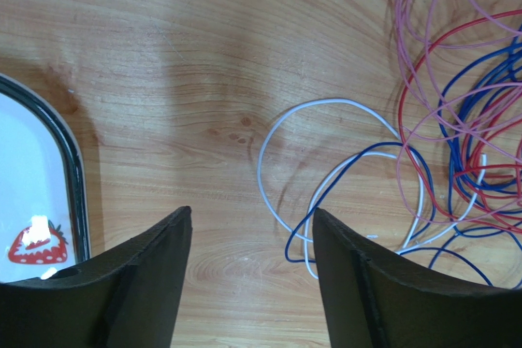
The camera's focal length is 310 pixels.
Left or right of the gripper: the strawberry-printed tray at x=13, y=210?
left

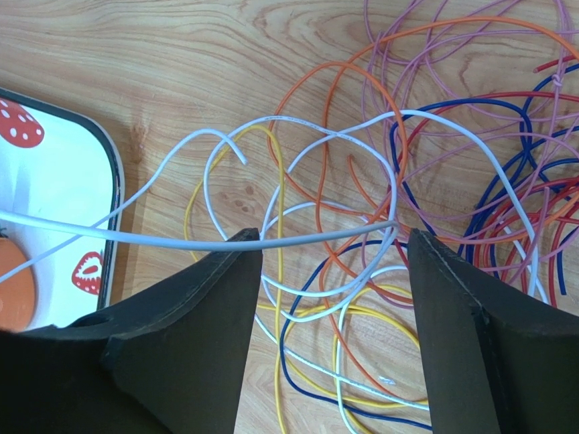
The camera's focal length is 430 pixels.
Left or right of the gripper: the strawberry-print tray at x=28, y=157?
left

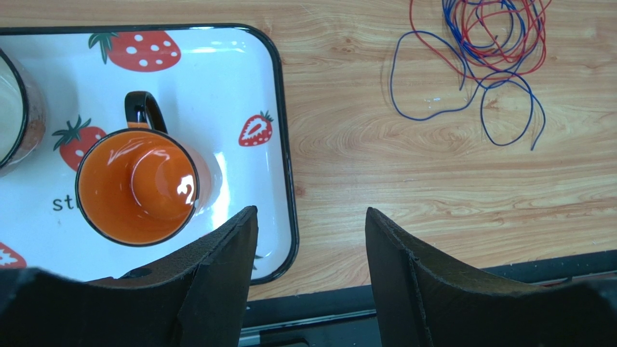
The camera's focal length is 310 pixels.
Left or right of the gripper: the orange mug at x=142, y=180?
left

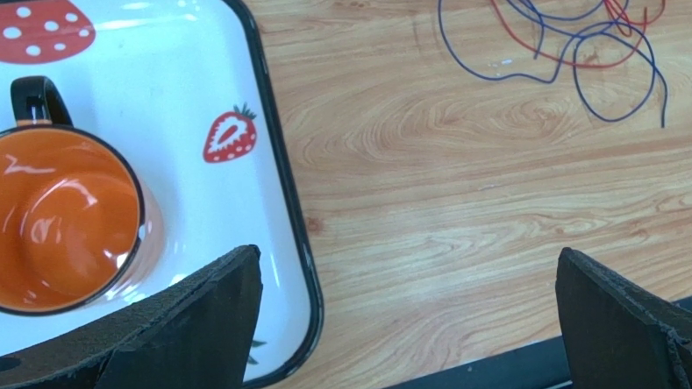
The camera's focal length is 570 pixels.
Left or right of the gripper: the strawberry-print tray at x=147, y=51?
left

